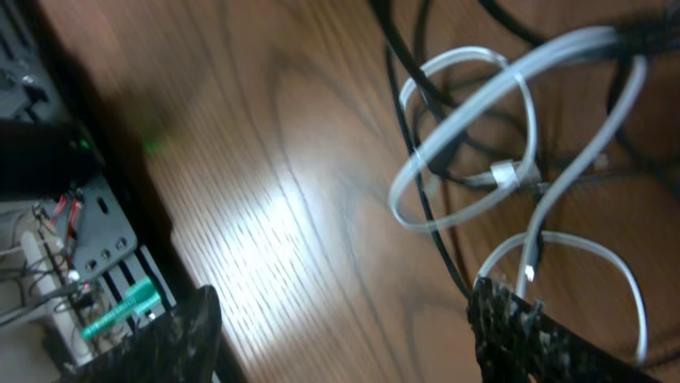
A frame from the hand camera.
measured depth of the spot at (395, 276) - 25 centimetres
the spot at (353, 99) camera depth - 26 centimetres
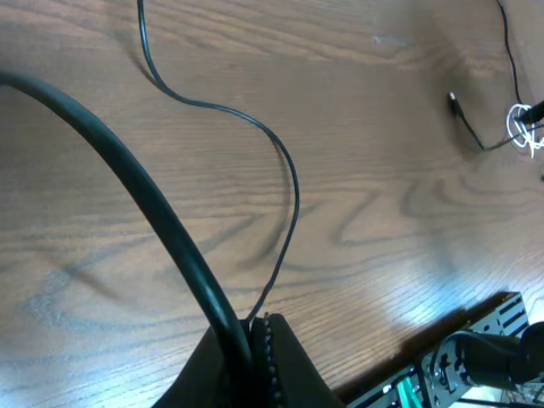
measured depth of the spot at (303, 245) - 40 centimetres
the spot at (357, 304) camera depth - 44 centimetres
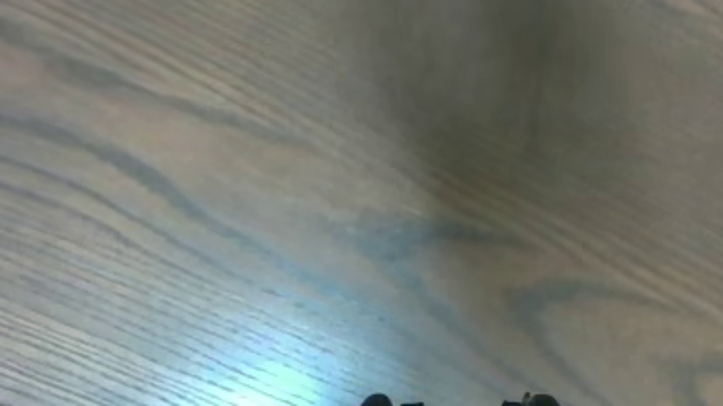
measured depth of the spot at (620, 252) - 38 centimetres
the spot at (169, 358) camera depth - 37 centimetres
